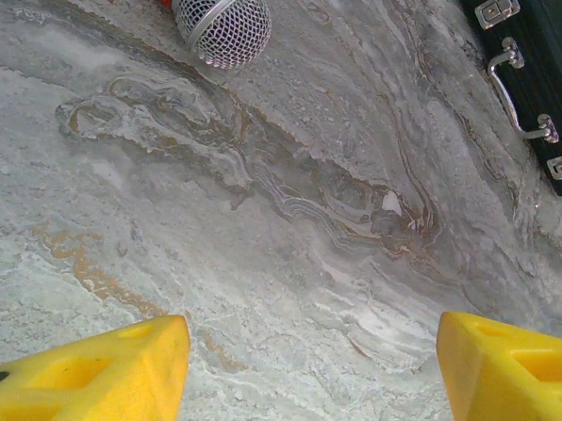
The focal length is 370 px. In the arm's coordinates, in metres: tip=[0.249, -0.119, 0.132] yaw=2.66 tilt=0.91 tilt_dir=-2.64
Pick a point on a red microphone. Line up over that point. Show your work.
Red microphone: at (222, 11)
Going straight down, the gripper lands at: (175, 315)
Offset right in the image ≈ -0.004 m
Offset up in the image ≈ 0.147 m
Image right, in the arm's axes = (cos(yaw), sin(yaw)) = (cos(2.66), sin(2.66)) = (-0.886, 0.463)
Image up, in the arm's axes = (-sin(yaw), cos(yaw)) = (-0.463, -0.886)
Move = offset right × image right + offset up × image up = -0.004 × (-0.886, 0.463) + 0.147 × (-0.463, -0.886) = (-0.065, -0.132) m
Goal = tip + move = (0.249, -0.119) + (-0.065, -0.132) = (0.184, -0.251) m
Length of the move = √((-0.065)² + (-0.132)²) = 0.147 m
Lined up before moving (within 0.02 m)? 0.147 ≥ 0.02, so no
